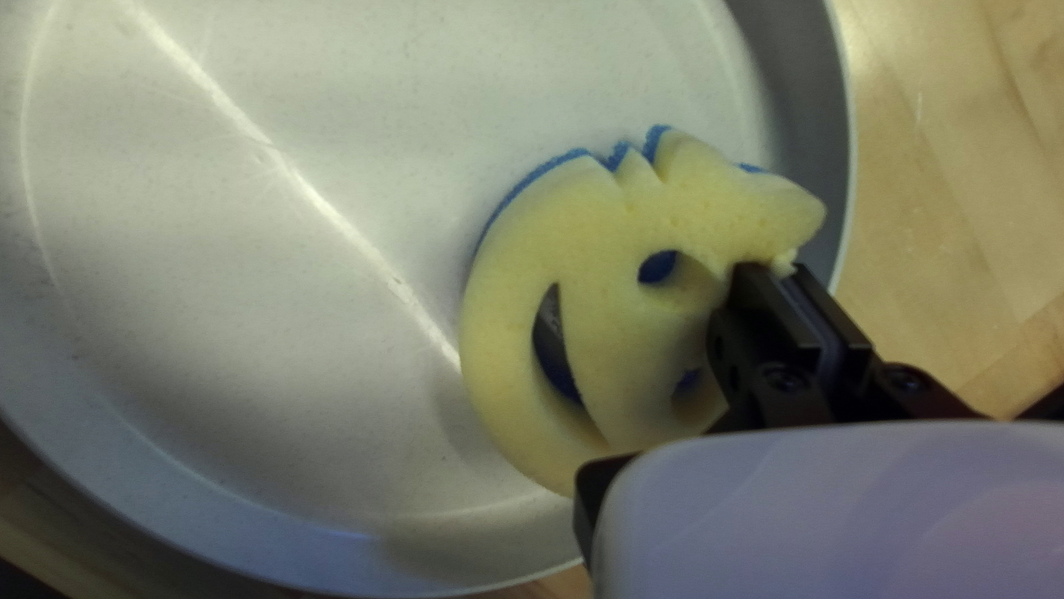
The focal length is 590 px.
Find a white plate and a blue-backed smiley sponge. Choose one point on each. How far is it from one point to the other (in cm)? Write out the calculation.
White plate: at (267, 150), depth ≈ 16.7 cm
Blue-backed smiley sponge: at (674, 207), depth ≈ 14.7 cm
Difference across the image ≈ 11.2 cm
Depth difference = 16.7 - 14.7 = 2.0 cm
Straight-line distance = √(difference across the image² + depth difference²) = √(11.2² + 2.0²) = 11.4 cm
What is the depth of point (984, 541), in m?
0.064
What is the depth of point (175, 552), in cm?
20.7
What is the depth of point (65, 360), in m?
0.172
